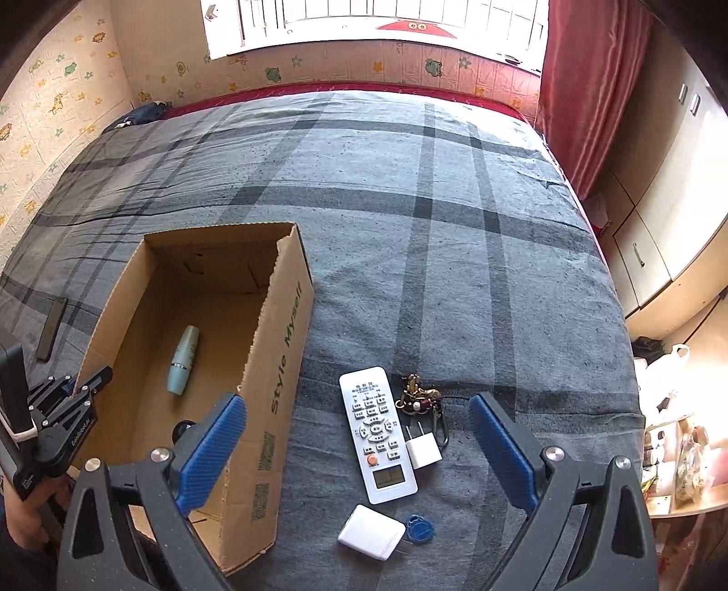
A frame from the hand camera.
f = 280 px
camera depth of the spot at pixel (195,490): 0.064m
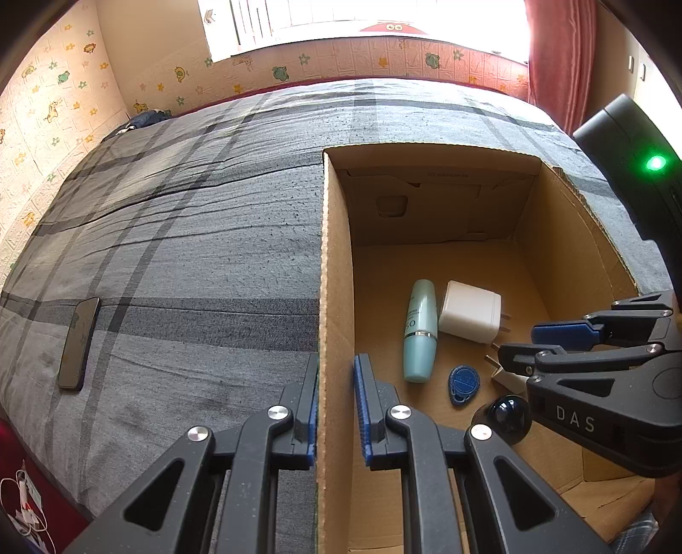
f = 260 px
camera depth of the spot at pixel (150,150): 0.590m
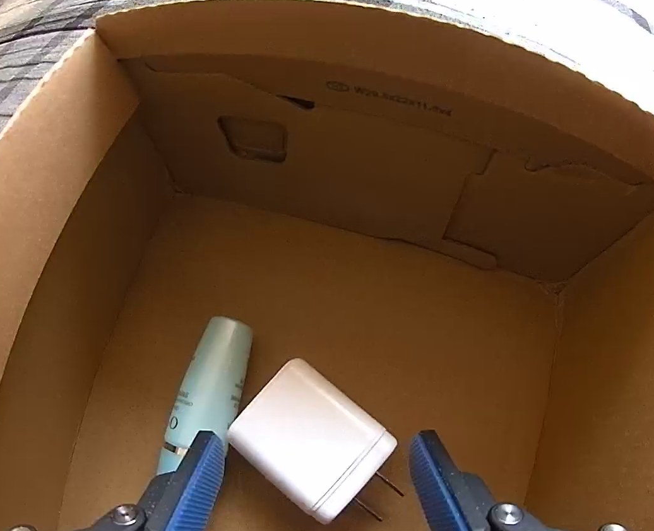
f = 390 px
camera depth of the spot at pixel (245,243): 0.183m
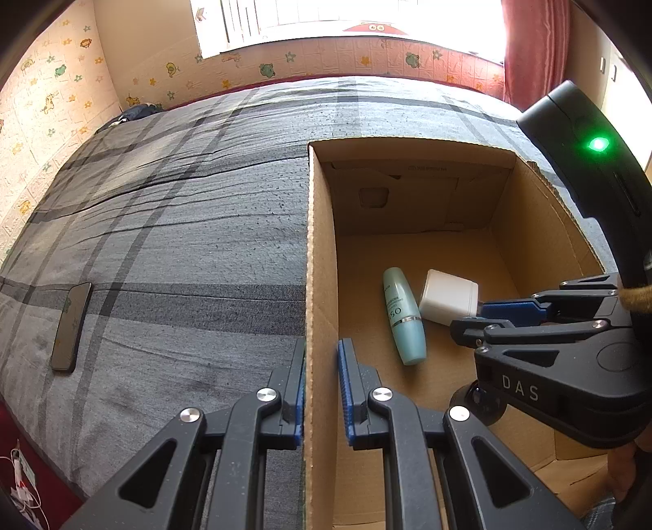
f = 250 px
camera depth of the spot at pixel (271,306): 0.233m
